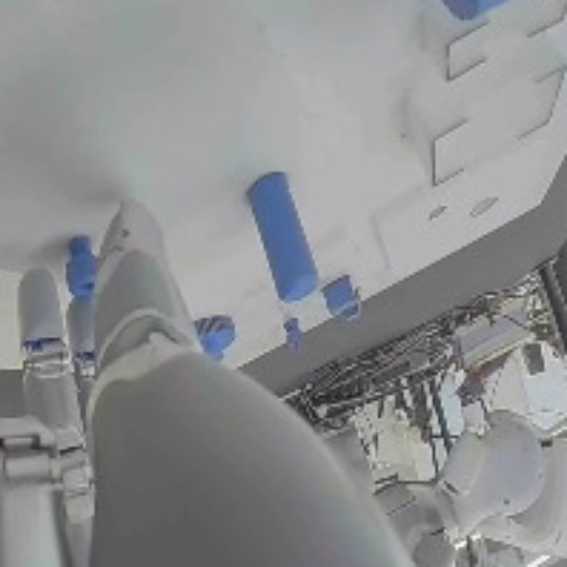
Operator: From this vantage point, how far off is the upright peg located at (282, 233)? Report lengths in millimeters.
Robot: roughly 141 mm
Operator: Compare point (210, 50) with point (304, 396): which one is closer to the camera?
Robot: point (210, 50)
Operator: the depth at point (382, 390)? Report lengths in millimeters.
Robot: roughly 868 mm
Operator: Say the depth of point (307, 35). Report lengths in millimeters.
Robot: roughly 117 mm
Operator: Not the pixel distance, the real one: how far is point (304, 396) from the upright peg located at (282, 233)? Report lengths in millimeters.
Robot: roughly 740 mm
Operator: Depth to point (52, 213), please. Report lengths in millimeters.
Robot: roughly 124 mm
Operator: Can you estimate how far point (307, 35) is from point (210, 50)? Report lengths in millimeters.
Robot: roughly 31 mm
Operator: Could you work out the distance between point (416, 233) and point (247, 41)? Report lengths in millimeters.
Robot: roughly 204 mm
